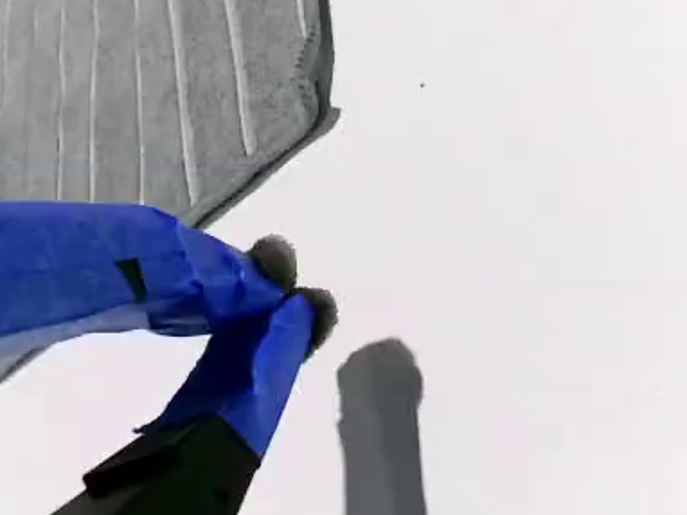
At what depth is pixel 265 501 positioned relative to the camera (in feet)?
0.58

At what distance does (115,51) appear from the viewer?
0.29 m

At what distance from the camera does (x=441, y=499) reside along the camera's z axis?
0.479 feet

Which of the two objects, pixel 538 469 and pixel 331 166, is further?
pixel 331 166

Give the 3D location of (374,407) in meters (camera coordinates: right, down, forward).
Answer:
(0.006, 0.030, 0.162)

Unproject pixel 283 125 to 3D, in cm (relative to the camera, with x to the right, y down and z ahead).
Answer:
(-1.5, -3.3, 20.4)

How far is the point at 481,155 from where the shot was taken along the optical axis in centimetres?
15.8

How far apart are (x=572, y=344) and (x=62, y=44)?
27.0 cm

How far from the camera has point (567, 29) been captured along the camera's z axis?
150 mm

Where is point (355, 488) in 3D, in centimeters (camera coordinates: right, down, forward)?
(0.2, 4.5, 16.1)

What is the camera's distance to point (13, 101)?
0.36 metres

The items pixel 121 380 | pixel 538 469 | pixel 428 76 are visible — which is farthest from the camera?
pixel 121 380

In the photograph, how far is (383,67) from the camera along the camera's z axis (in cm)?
18.5

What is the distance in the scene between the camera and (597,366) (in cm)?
13.1

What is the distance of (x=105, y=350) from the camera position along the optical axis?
240 mm

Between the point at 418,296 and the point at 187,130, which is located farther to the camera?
the point at 187,130

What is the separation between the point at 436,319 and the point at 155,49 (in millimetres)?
159

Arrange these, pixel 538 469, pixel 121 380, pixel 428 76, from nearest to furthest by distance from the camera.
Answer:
pixel 538 469 < pixel 428 76 < pixel 121 380

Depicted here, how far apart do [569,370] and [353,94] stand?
3.44 inches

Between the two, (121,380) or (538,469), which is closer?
(538,469)

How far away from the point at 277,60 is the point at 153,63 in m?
0.07

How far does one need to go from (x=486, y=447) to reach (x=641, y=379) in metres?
0.03

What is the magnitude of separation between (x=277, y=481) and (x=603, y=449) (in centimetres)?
7.6
